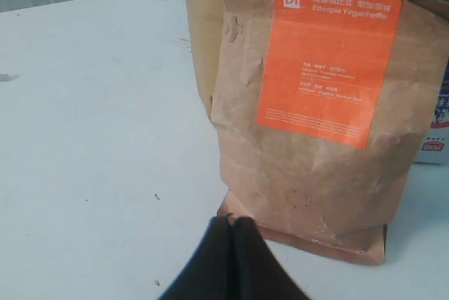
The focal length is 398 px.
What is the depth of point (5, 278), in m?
0.265
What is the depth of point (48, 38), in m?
0.562
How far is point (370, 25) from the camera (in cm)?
20.1
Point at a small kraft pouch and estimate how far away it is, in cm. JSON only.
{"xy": [317, 124], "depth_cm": 22.5}
